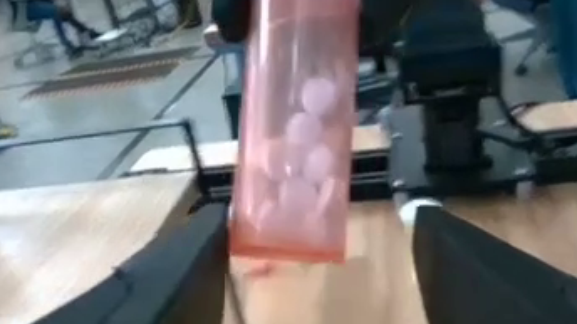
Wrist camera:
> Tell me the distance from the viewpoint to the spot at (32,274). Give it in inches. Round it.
10 in.
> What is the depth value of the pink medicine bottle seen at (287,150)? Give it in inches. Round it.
4 in.
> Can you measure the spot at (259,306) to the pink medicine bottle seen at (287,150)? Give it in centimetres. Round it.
34 cm.
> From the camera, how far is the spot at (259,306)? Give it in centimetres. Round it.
43 cm.
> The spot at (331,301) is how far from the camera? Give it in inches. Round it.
16 in.
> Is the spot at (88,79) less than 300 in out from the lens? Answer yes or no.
Yes.
